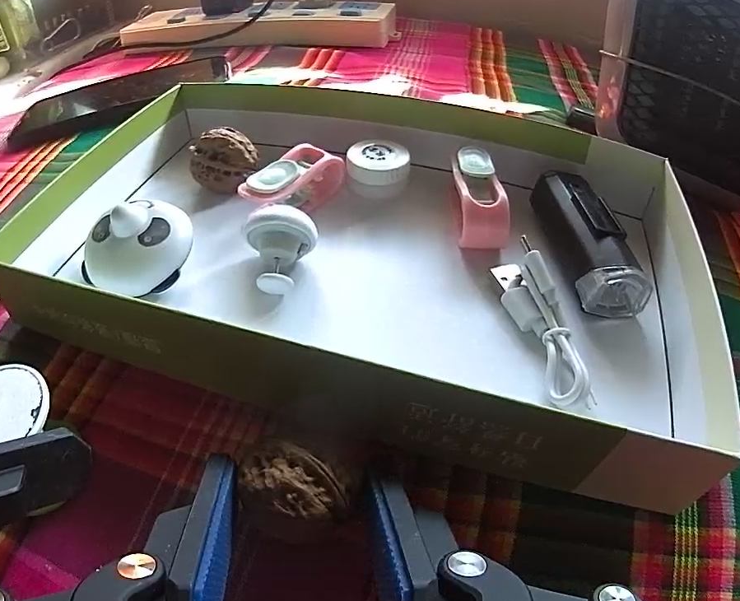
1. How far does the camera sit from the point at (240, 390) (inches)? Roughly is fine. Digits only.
5
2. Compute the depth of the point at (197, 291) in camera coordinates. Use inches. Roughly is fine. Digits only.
7
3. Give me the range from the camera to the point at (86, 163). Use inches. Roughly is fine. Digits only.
7
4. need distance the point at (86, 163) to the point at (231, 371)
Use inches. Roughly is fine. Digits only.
5
